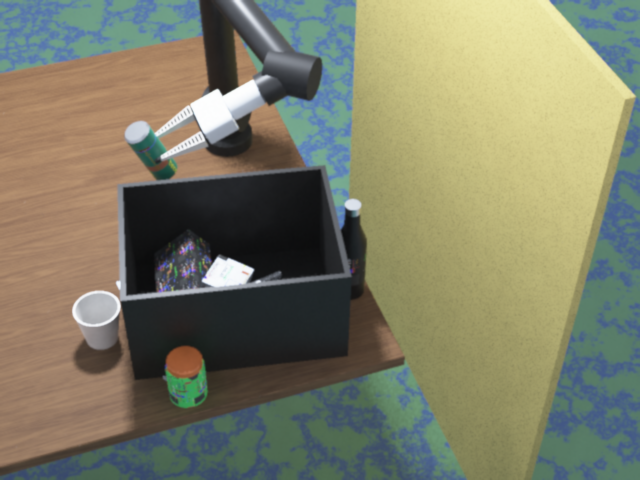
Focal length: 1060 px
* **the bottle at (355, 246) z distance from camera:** 2.0 m
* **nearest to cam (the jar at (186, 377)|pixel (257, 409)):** The jar at (186, 377)
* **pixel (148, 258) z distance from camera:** 2.2 m
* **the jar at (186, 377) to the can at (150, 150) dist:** 0.5 m
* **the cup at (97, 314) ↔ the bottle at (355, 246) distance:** 0.5 m
